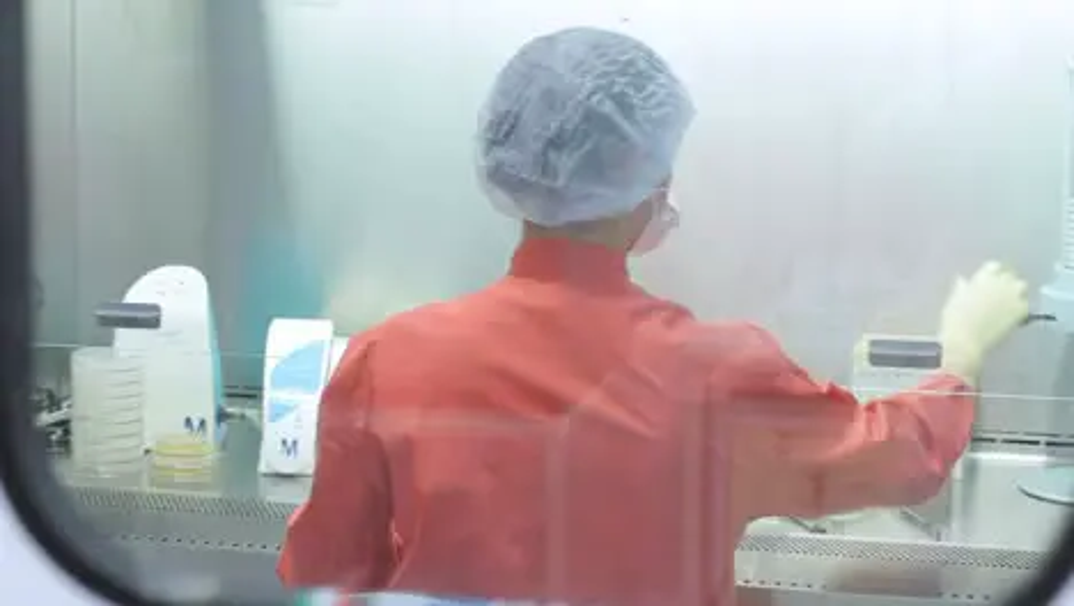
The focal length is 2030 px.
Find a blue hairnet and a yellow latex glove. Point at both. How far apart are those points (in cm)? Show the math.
Blue hairnet: at (579, 127), depth: about 222.2 cm
Yellow latex glove: at (981, 317), depth: about 252.8 cm
Difference across the image: about 55.0 cm
Depth difference = 252.8 - 222.2 = 30.6 cm
Straight-line distance = sqrt(difference across the image^2 + depth difference^2) = sqrt(55.0^2 + 30.6^2) = 62.9 cm
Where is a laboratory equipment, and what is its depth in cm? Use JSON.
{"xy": [882, 382], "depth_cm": 237.3}
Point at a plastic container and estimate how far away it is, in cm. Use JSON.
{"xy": [106, 412], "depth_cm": 259.8}
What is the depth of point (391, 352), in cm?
228.7
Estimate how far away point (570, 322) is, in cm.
222.5
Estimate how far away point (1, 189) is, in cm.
230.9
